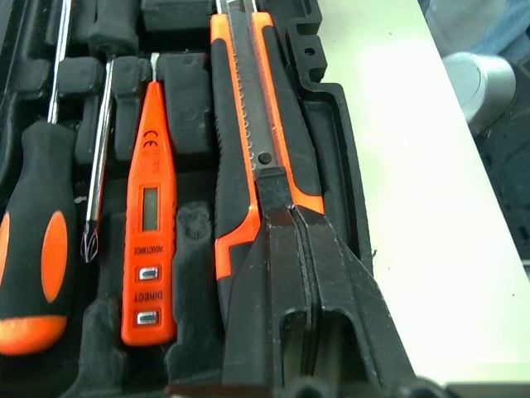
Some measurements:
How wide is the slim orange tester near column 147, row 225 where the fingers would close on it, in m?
0.017 metres
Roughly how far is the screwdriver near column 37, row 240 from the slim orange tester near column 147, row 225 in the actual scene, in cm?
3.6 centimetres
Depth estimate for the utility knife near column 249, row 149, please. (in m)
0.121 metres
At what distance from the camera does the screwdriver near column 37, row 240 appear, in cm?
11.0 centimetres
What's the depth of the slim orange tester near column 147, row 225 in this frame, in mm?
116 millimetres
